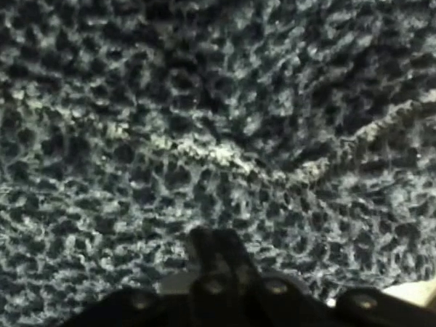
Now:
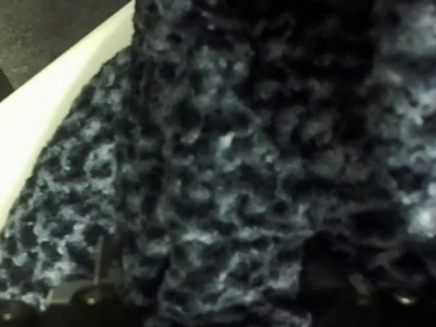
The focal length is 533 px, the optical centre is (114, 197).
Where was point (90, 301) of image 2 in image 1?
on the gripper
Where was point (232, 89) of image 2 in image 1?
out of view
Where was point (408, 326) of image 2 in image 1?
on the gripper
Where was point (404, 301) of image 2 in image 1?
on the gripper
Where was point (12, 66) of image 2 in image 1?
out of view
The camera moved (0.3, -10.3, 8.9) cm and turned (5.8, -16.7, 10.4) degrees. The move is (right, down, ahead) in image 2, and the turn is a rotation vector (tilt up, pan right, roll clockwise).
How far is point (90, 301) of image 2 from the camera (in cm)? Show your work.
Same point in image 1: it moves with the camera, so can't triangulate
Depth ≈ 12.1 cm
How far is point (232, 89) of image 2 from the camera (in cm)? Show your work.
Same point in image 1: out of view, so can't triangulate
Depth ≈ 13.4 cm
